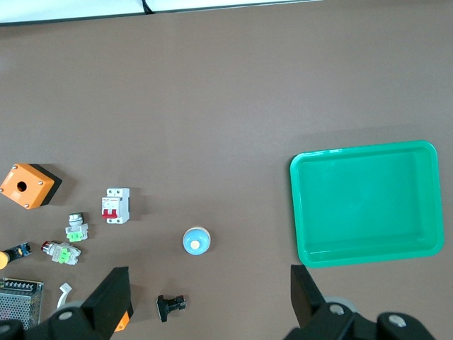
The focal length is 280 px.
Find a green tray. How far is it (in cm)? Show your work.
Location: (367, 203)
Edge pixels: (294, 211), (440, 196)
Apparent size = √((440 - 294)² + (211 - 196)²) = 147 px
Physical size ≈ 33.1 cm
Depth = focal length · physical size / apparent size = 280 · 33.1 / 147 = 63.0 cm
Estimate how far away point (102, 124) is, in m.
0.641
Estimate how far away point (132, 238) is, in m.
0.649
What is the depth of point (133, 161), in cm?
64.3
